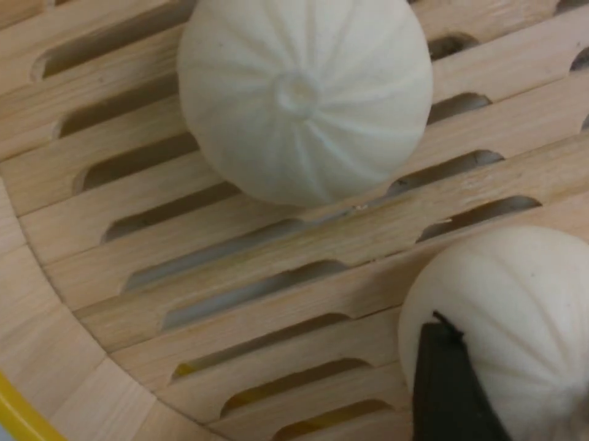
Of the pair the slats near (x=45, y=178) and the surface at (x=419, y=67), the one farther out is the slats near (x=45, y=178).
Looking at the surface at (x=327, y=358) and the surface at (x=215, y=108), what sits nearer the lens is the surface at (x=215, y=108).
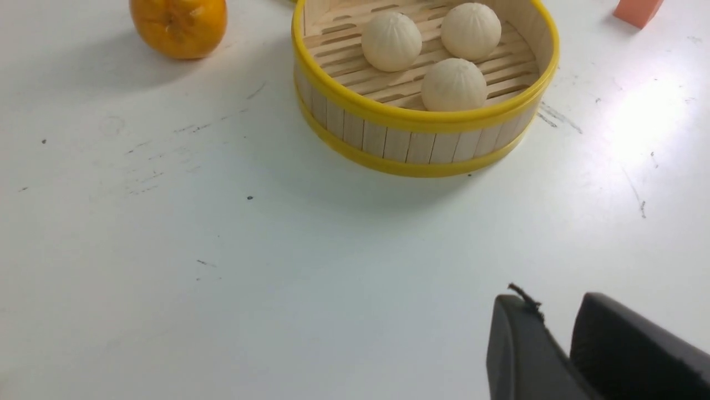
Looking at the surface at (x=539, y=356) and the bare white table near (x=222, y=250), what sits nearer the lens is the surface at (x=539, y=356).
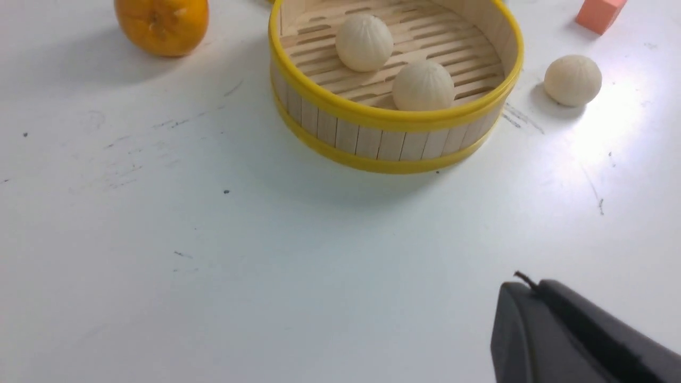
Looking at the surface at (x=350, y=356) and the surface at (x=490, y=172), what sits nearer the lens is the surface at (x=350, y=356).
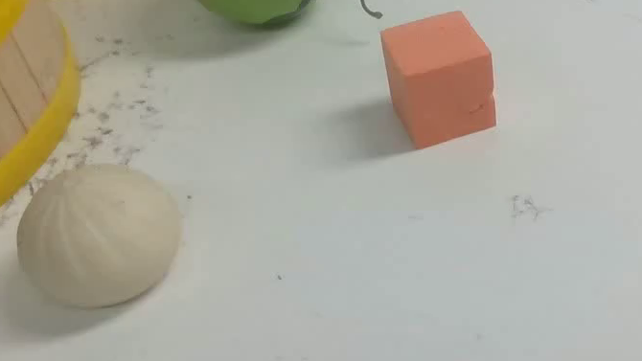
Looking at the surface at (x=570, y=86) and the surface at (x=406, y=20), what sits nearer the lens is the surface at (x=570, y=86).
